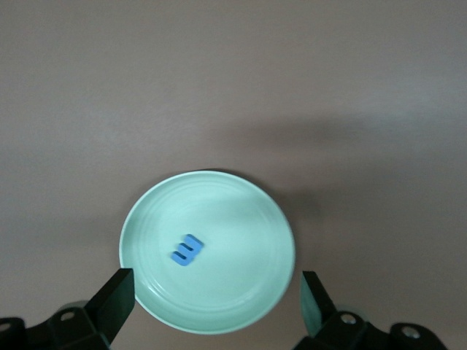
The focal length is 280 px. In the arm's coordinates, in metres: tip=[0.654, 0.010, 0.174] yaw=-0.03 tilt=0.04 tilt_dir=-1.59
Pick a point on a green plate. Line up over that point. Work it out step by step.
Green plate: pixel (276, 219)
Spot straight below the gripper: (227, 211)
Offset right in the image: about 0.057 m
Offset up in the image: about -0.006 m
Image right, in the arm's axes = (cos(yaw), sin(yaw)) = (cos(-0.03), sin(-0.03)) = (1.000, -0.030)
Image up, in the arm's axes = (-sin(yaw), cos(yaw)) = (0.030, 1.000)
Move = offset right * image right + offset up * image up = 0.057 * (1.000, -0.030) + (-0.006) * (0.030, 1.000) = (0.057, -0.008) m
New position = tip + move = (0.654, 0.010) + (0.057, -0.008) = (0.711, 0.002) m
Distance to move = sqrt(0.057^2 + (-0.008)^2) = 0.058 m
Lined up before moving (within 0.02 m)? 0.058 >= 0.02, so no
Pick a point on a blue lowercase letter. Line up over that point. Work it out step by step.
Blue lowercase letter: pixel (187, 251)
Spot straight below the gripper: (227, 211)
Offset right in the image: about -0.048 m
Offset up in the image: about -0.046 m
Image right, in the arm's axes = (cos(yaw), sin(yaw)) = (cos(-0.03), sin(-0.03)) = (1.000, -0.030)
Image up, in the arm's axes = (-sin(yaw), cos(yaw)) = (0.030, 1.000)
Move = offset right * image right + offset up * image up = -0.048 * (1.000, -0.030) + (-0.046) * (0.030, 1.000) = (-0.049, -0.045) m
New position = tip + move = (0.654, 0.010) + (-0.049, -0.045) = (0.605, -0.035) m
Distance to move = sqrt((-0.049)^2 + (-0.045)^2) = 0.067 m
Lined up before moving (within 0.02 m)? 0.067 >= 0.02, so no
